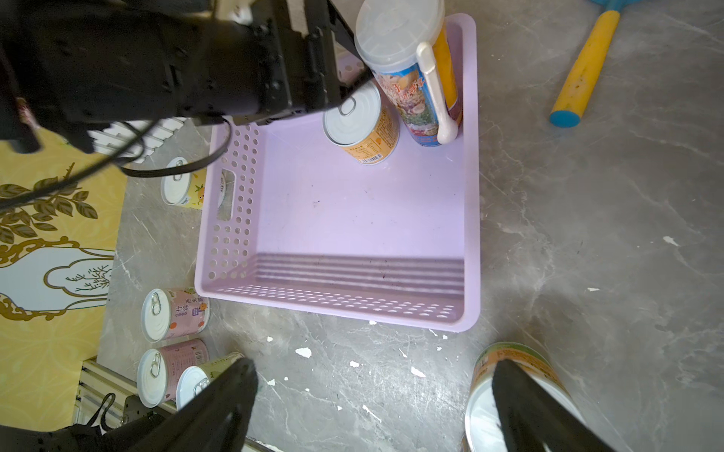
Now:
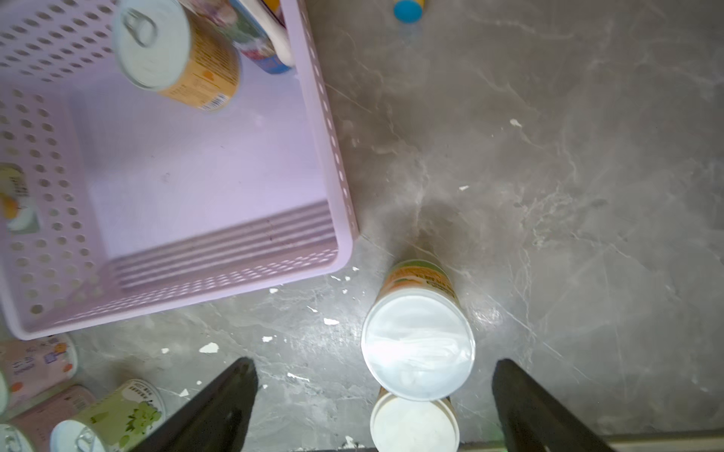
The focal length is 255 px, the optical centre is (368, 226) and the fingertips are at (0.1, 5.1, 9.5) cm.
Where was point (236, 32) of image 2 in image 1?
[417, 118]
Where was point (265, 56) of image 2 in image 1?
[426, 134]
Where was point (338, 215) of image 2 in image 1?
[471, 281]
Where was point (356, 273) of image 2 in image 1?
[454, 335]
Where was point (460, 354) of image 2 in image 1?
out of view
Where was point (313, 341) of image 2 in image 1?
[396, 385]
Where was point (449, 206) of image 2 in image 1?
[572, 303]
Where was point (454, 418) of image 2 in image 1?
out of view
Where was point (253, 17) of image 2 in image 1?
[435, 111]
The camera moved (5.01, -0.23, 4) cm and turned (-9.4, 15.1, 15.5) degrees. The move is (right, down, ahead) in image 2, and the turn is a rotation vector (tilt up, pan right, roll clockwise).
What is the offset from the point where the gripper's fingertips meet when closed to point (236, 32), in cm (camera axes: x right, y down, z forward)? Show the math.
Match in image 1: (417, 118)
Lens distortion: small
Without the rotation = (417, 118) rotated by (9.4, -15.1, -15.5) degrees = (312, 64)
Parallax in x = 312 - 236 = 76 px
Pixels from centre = 312 - 368 = -56 px
Depth = (focal length * move right - pixels from centre * move ahead) / parallax = (255 * 5.01 - (-56) * 4) / 76 = (1277.55 - (-224)) / 76 = 1501.55 / 76 = 19.8 cm
Right of the camera ~ -10.4 cm
Down from the camera ~ -14.2 cm
From the fingertips = (right, down, depth) - fingertips = (-10.4, -14.2, 19.8) - (0.1, 5.1, 9.5) = (-10.5, -19.3, 10.3) cm
Between the fingers? no
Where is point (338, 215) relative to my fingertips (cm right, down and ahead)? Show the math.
Match in image 1: (471, 281)
Lens distortion: small
Without the rotation = (471, 281) rotated by (9.4, -15.1, -15.5) degrees = (403, 218)
Parallax in x = 403 - 338 = 65 px
Pixels from centre = 403 - 368 = 35 px
Depth = (focal length * move right - pixels from centre * move ahead) / parallax = (255 * 5.01 - 35 * 4) / 65 = (1277.55 - 140) / 65 = 1137.55 / 65 = 17.5 cm
Right of the camera = (x - centre x) * depth / focal length = (338 - 368) * 17.5 / 255 = -2.1 cm
Down from the camera = (y - centre y) * depth / focal length = (215 - 226) * 17.5 / 255 = -0.8 cm
From the fingertips = (right, down, depth) - fingertips = (-2.1, -0.8, 17.5) - (0.1, 5.1, 9.5) = (-2.2, -5.9, 8.0) cm
Between the fingers? no
